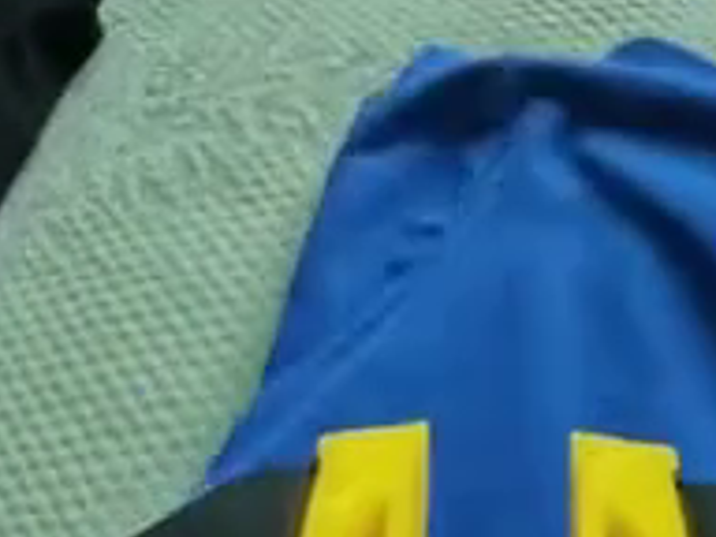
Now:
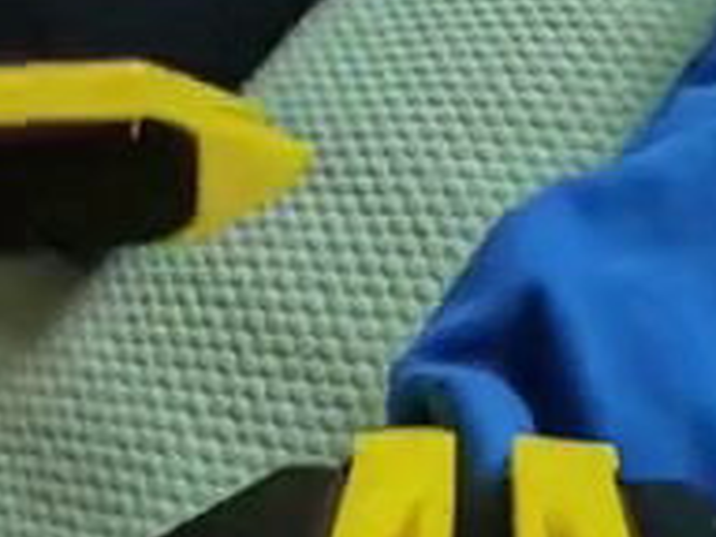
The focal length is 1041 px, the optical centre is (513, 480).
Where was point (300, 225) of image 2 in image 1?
out of view
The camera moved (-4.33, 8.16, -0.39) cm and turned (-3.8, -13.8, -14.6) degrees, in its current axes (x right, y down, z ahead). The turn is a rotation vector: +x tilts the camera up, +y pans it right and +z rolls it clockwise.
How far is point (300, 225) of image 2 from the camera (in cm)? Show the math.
Same point in image 1: out of view, so can't triangulate
Depth by eye ≈ 27.6 cm
